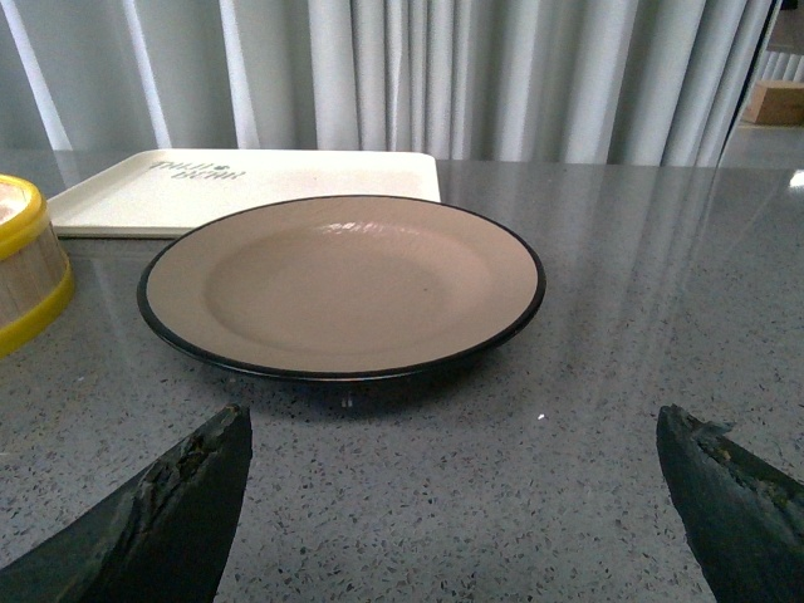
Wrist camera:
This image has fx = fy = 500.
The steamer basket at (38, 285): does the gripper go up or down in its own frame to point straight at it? Down.
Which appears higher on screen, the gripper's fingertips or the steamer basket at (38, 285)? The steamer basket at (38, 285).
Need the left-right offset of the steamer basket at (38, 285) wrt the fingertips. Left by 23.7 cm.
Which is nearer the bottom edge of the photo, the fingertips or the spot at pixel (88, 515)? The spot at pixel (88, 515).
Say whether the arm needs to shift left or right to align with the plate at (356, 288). Left.
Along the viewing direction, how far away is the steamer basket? 31.0 cm.
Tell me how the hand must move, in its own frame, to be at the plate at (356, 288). Left by 3.9 cm, down by 8.3 cm, forward by 21.3 cm.
